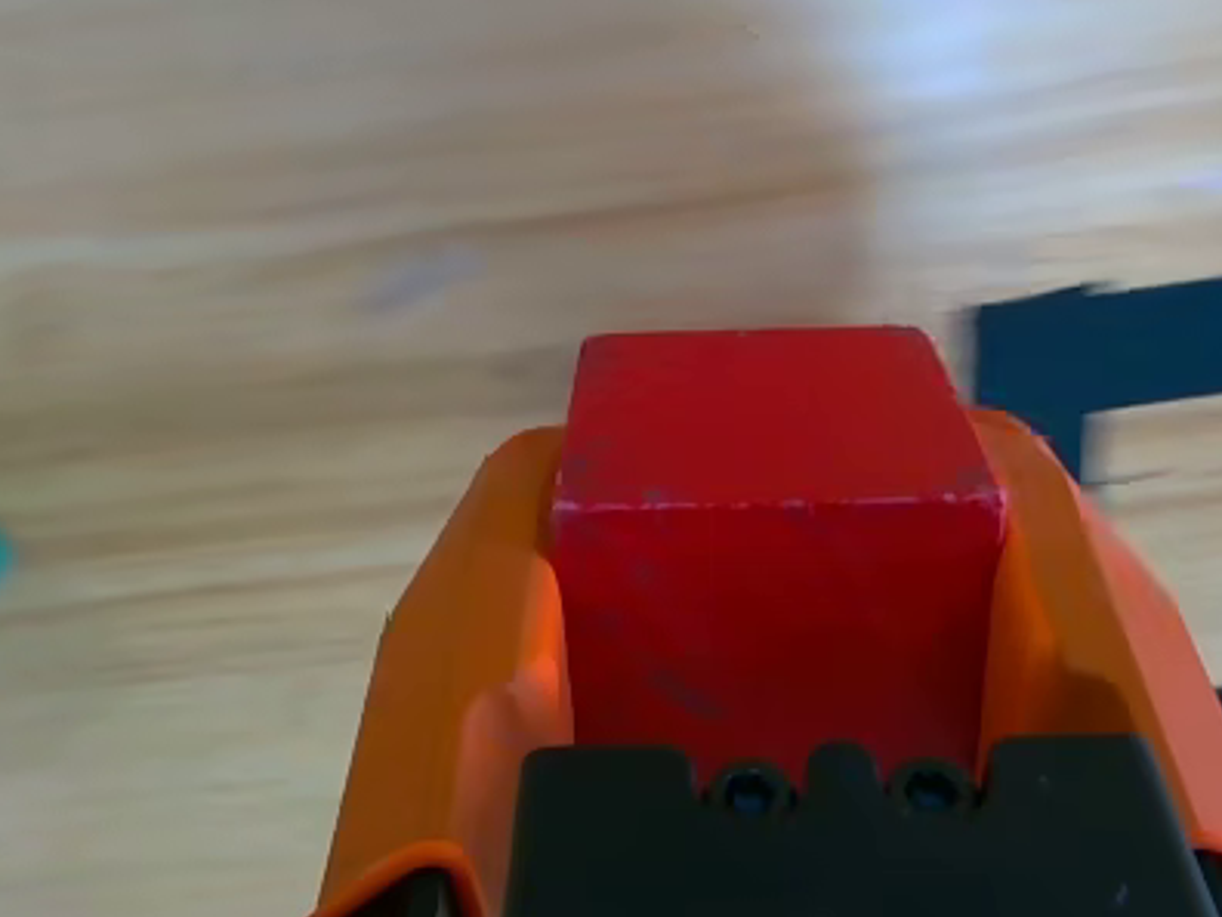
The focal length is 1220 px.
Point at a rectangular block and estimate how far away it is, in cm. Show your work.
Pixel: (779, 526)
Edges: (553, 559), (998, 549)
Size in pixels = sqrt((998 - 553)^2 + (559 - 549)^2) = 445 px
Real size: about 4.0 cm
Distance = focal length * real size / size in pixels = 1220 * 4.0 / 445 = 11.0 cm
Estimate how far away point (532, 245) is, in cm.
16.6
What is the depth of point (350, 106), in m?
0.16
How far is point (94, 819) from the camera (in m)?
0.22
